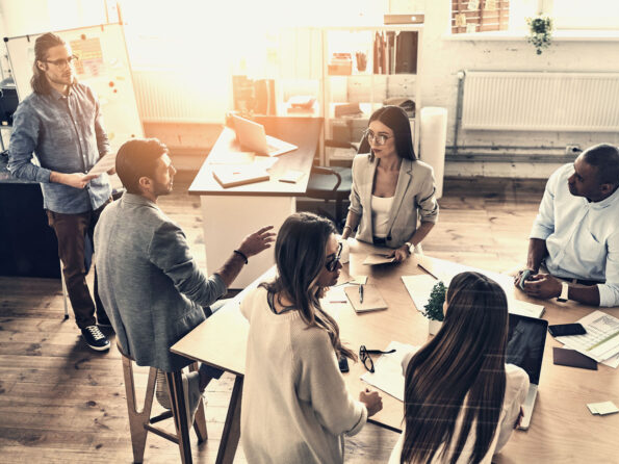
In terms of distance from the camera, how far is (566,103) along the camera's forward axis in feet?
18.6

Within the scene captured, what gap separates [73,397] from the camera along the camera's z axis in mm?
3396

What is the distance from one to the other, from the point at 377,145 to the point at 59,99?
1723 mm

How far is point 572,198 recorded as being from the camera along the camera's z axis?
2.89 m

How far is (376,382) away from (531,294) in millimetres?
872

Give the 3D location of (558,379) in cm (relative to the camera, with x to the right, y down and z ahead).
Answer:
(86, 51, 218)

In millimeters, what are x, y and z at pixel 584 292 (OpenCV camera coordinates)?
(1118, 248, 2560)

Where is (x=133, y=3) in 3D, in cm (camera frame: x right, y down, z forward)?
(-166, -215, 602)

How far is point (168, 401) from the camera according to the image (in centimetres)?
271

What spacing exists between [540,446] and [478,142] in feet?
14.7

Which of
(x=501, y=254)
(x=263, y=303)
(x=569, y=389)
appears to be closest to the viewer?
(x=263, y=303)

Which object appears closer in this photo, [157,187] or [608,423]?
[608,423]

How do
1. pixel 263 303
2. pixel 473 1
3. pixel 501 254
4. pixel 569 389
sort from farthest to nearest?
pixel 473 1 > pixel 501 254 > pixel 569 389 > pixel 263 303

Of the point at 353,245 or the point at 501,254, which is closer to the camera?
the point at 353,245

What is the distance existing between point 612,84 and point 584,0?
81 centimetres

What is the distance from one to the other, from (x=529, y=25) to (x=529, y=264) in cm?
321

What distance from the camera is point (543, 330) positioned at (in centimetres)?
194

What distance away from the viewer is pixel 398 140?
3.15m

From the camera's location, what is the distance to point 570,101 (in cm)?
567

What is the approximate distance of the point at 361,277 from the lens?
282 cm

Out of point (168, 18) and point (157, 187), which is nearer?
point (157, 187)

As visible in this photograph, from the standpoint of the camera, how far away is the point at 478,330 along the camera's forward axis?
165 centimetres

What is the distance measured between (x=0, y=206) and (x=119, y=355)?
4.85 feet
